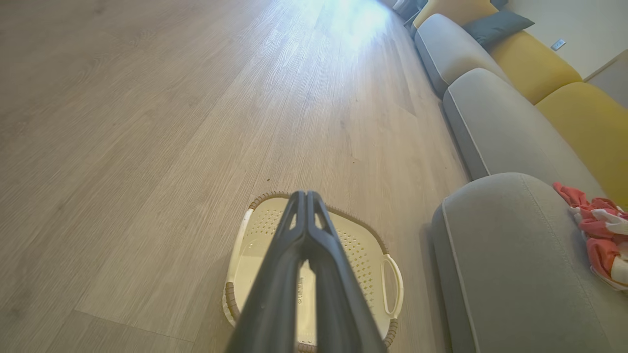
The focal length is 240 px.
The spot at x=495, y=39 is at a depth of 2151 millimeters.
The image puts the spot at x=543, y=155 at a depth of 958 millimeters.
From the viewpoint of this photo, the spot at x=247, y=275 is 460 millimeters away.
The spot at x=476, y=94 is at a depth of 1426 millimeters.
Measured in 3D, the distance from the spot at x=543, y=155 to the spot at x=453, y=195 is 581 millimeters.
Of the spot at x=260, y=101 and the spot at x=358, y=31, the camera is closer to the spot at x=260, y=101.
